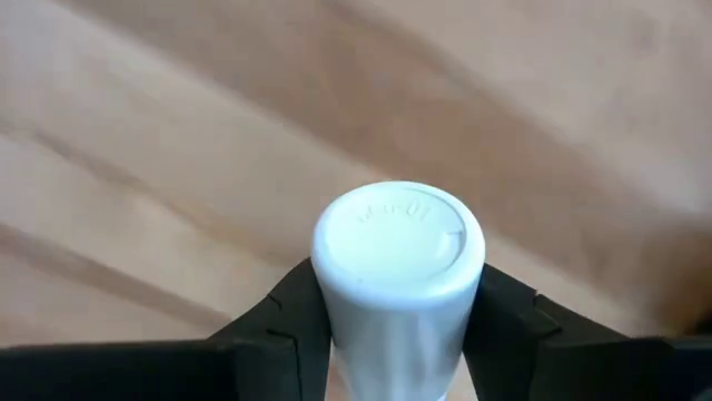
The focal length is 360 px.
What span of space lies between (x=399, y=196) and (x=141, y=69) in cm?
8.8

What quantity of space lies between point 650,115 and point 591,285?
0.211 feet

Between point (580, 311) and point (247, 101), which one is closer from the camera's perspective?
point (247, 101)

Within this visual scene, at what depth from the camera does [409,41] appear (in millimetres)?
104

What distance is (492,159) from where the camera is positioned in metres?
0.12

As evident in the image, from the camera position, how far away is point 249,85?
0.357 feet

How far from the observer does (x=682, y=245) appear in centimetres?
13.0

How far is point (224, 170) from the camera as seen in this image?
4.70 inches

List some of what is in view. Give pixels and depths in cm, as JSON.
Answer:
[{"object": "held bottle", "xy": [397, 267], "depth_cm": 7.0}]

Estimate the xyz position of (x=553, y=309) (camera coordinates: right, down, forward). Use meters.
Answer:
(0.036, 0.020, 0.067)

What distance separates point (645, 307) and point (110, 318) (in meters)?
0.21

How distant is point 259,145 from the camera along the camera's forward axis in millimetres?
116

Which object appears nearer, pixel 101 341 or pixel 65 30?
pixel 65 30

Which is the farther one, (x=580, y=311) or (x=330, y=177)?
(x=580, y=311)

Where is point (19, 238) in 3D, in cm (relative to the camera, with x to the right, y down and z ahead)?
(-12.6, 1.4, 13.0)

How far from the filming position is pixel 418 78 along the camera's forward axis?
0.11 metres

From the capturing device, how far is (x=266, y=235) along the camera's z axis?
0.13m
